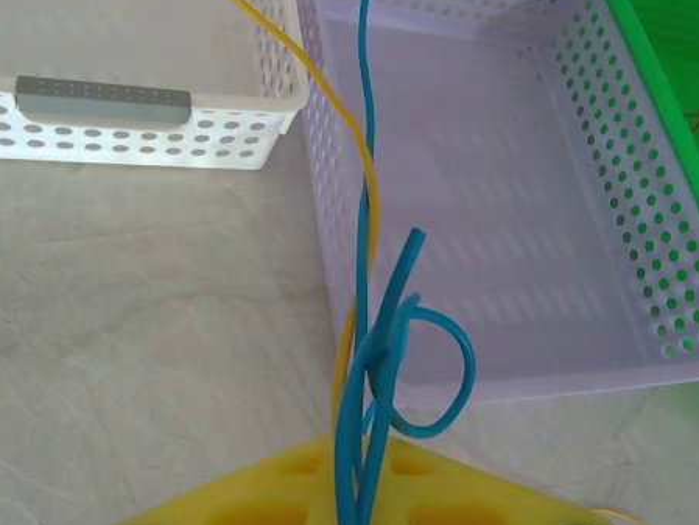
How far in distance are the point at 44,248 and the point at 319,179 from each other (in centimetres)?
16.3

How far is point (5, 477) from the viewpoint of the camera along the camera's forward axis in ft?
0.936

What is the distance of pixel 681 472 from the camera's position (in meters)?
0.412

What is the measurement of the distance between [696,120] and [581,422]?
1.152ft

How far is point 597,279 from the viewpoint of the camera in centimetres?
45.5

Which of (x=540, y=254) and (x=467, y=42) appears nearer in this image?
(x=540, y=254)

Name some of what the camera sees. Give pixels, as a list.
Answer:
- blue cable (365, 234)
- yellow cable (270, 24)

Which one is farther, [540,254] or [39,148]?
[540,254]

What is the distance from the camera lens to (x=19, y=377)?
30.4cm

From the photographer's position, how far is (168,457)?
312 millimetres

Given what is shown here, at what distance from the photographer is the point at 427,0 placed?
1.586ft

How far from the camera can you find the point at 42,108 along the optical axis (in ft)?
0.937

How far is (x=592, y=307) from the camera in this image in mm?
442

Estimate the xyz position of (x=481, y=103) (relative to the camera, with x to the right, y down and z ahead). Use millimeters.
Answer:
(108, -130, 494)

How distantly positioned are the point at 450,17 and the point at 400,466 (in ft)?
1.599

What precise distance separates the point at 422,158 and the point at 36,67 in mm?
263

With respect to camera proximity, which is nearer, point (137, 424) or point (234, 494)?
point (234, 494)

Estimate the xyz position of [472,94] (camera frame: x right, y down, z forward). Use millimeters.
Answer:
(101, -138, 495)
